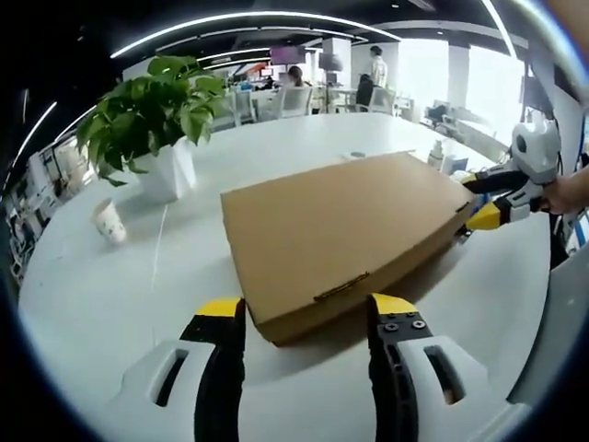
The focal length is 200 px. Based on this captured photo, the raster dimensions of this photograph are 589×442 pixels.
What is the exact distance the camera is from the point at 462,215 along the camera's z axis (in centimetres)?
17.9

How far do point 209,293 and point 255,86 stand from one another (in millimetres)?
5856

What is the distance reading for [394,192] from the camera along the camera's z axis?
19.6 centimetres

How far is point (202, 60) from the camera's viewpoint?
4210 millimetres

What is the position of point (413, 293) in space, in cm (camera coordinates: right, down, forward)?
(13.3, 9.7, 19.2)

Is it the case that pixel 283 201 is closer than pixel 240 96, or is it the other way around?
pixel 283 201

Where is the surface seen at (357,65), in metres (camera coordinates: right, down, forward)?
(1.653, -4.412, 4.481)

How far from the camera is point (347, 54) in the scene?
4475 mm

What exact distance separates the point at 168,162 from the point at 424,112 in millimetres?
5225

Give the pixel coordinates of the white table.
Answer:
(100,295)

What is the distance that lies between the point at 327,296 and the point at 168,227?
32.5cm

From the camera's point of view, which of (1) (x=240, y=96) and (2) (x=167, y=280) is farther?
(1) (x=240, y=96)

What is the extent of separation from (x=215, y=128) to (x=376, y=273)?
2460 millimetres

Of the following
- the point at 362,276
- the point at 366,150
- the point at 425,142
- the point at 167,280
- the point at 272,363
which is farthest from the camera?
the point at 425,142

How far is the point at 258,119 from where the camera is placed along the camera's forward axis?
264.6 cm

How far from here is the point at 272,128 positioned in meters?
0.761

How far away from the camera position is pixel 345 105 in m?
3.787

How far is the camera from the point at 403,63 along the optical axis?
3752 millimetres
